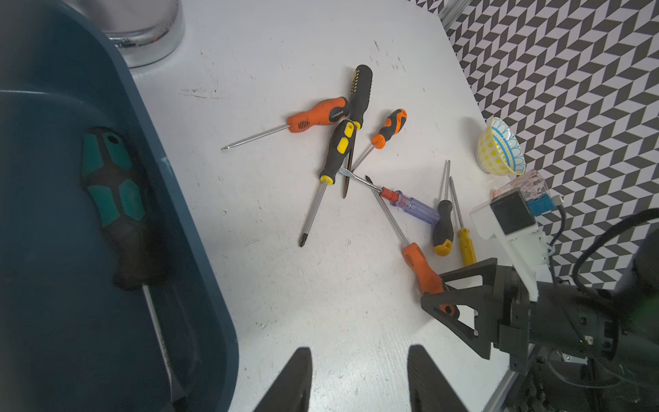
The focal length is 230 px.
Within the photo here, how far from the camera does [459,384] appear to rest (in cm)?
28.6

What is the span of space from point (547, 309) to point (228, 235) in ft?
0.914

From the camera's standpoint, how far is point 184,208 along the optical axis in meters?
0.124

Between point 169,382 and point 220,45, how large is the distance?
11.43 inches

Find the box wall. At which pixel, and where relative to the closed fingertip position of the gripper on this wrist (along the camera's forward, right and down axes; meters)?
(199, 250), offset (0.026, -0.078, -0.035)

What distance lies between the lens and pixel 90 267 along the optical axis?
143mm

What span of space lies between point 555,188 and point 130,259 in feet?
2.486

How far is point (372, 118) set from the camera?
1.146 ft

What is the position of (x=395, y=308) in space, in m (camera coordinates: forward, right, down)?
(0.268, 0.056, 0.097)

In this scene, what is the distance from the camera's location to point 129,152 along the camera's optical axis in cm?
15.1

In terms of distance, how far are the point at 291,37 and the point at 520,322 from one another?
39.5cm

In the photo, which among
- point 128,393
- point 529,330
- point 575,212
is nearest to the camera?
point 128,393

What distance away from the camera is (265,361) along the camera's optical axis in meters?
0.184

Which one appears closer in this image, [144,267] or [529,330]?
[144,267]

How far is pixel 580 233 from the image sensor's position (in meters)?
0.531

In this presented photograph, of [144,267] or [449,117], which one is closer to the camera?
[144,267]

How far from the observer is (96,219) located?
0.499 feet

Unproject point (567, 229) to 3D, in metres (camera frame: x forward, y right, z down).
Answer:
(0.549, 0.523, 0.021)

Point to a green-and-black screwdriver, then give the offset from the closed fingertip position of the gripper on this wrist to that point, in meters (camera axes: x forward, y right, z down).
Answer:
(114, 192), offset (0.043, -0.141, -0.066)
